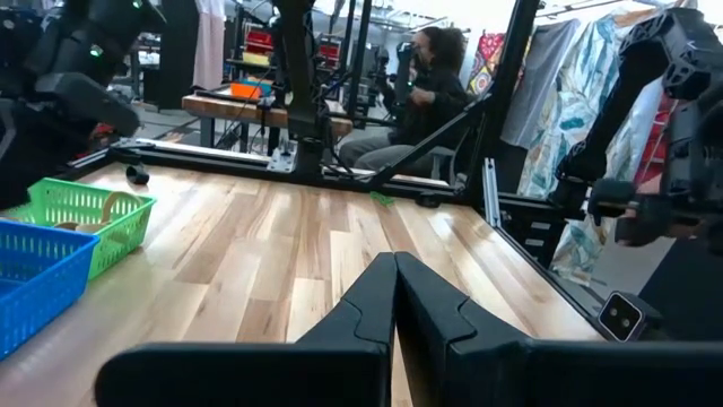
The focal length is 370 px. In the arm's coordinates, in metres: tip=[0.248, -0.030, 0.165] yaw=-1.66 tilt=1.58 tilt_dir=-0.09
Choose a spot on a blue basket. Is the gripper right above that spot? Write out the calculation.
Blue basket: pixel (46, 254)
Where the gripper would land: below the picture
Gap right in the picture ≈ -0.282 m
Gap up in the picture ≈ 0.200 m
Picture right, in the arm's axes = (cos(yaw), sin(yaw)) = (cos(-1.66), sin(-1.66)) = (-0.089, -0.996)
Picture up, in the arm's axes = (-sin(yaw), cos(yaw)) = (0.996, -0.089)
Move = gap right × picture right + gap up × picture up = -0.282 × (-0.089, -0.996) + 0.200 × (0.996, -0.089) = (0.224, 0.263) m
Target = tip + move = (0.248, -0.030) + (0.224, 0.263) = (0.472, 0.233) m
Length of the move = √(0.224² + 0.263²) = 0.345 m
Lined up (within 0.02 m)? 0.345 ≥ 0.02, so no
